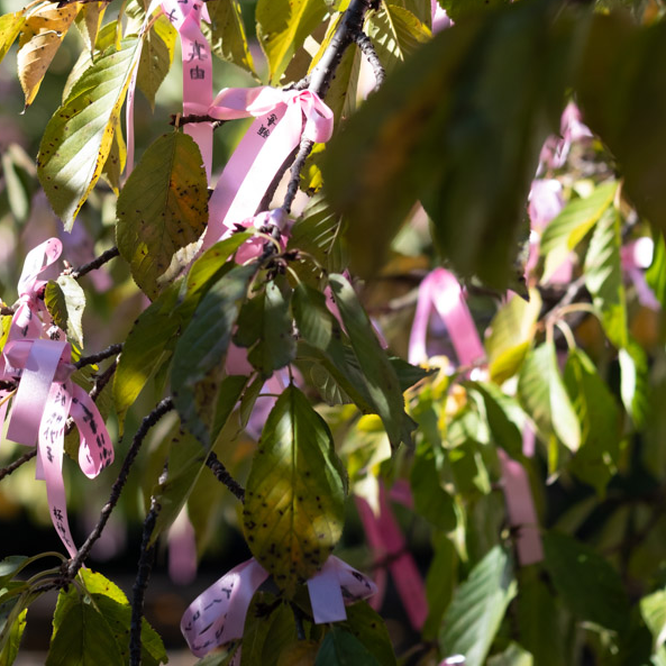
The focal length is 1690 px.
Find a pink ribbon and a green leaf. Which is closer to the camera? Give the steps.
Pink ribbon: pixel (45, 394), depth ≈ 90.7 cm
Green leaf: pixel (455, 139), depth ≈ 64.2 cm
Compare the depths: 64.2 < 90.7
Answer: green leaf
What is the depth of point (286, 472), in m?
0.841
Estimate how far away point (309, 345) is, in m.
0.813
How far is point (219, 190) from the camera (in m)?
0.927
